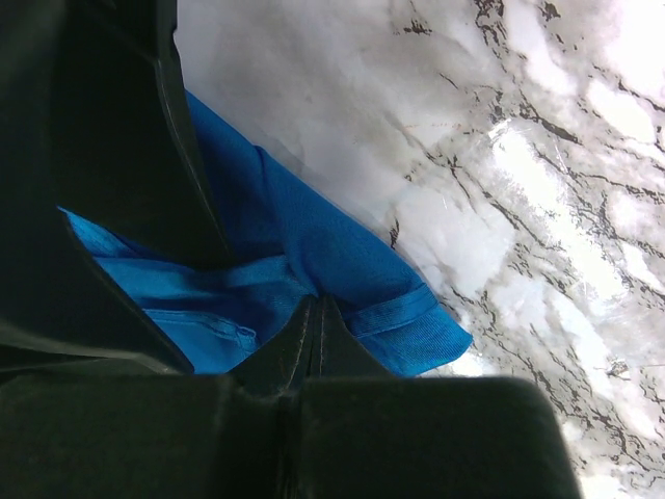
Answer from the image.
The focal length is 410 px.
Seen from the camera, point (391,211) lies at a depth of 5.5 inches.
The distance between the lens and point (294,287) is 5.8 inches.
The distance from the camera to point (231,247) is 5.6 inches.
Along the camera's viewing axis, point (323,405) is 1.3 inches out.
